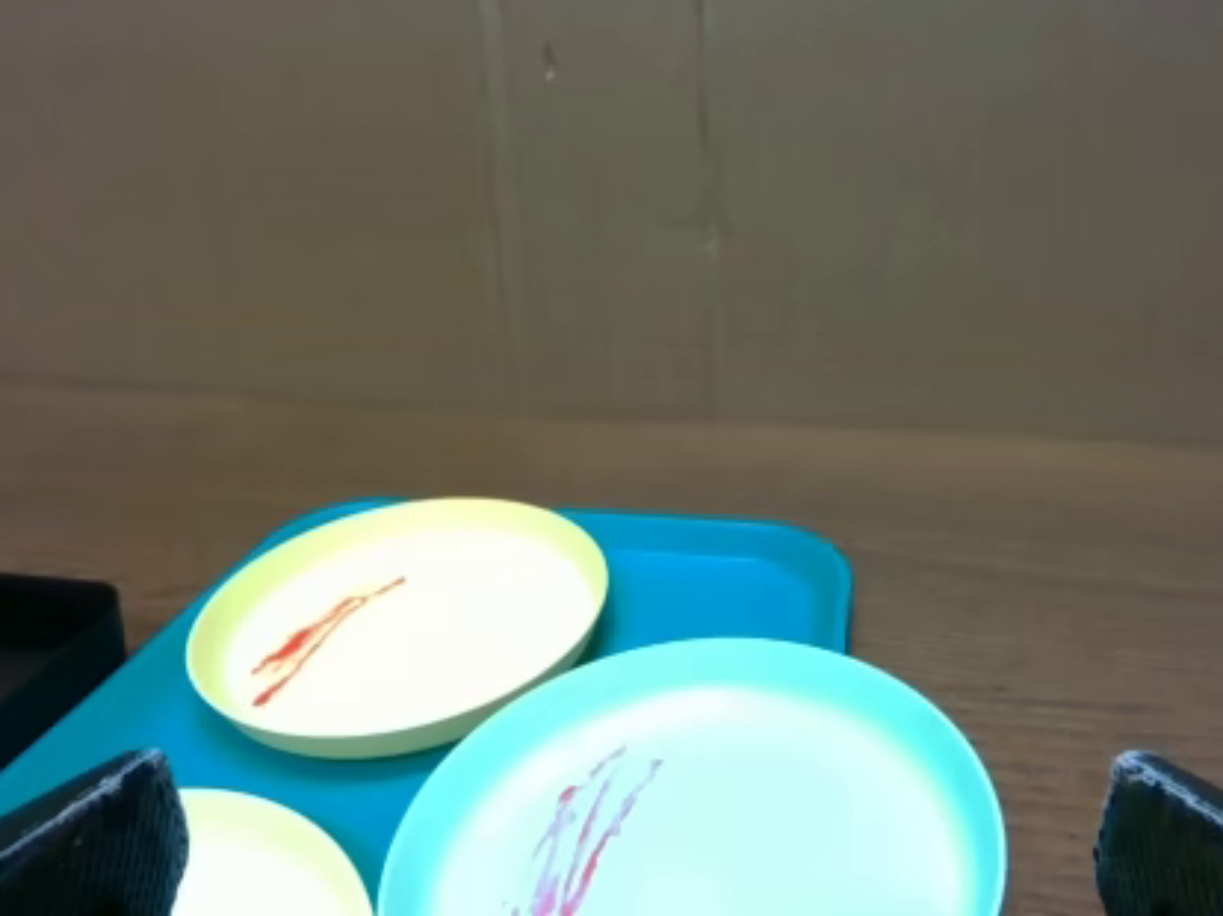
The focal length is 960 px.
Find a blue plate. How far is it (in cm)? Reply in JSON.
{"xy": [713, 822], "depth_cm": 32.6}
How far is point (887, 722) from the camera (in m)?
0.34
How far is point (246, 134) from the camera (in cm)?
69.0
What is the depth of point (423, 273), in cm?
68.9
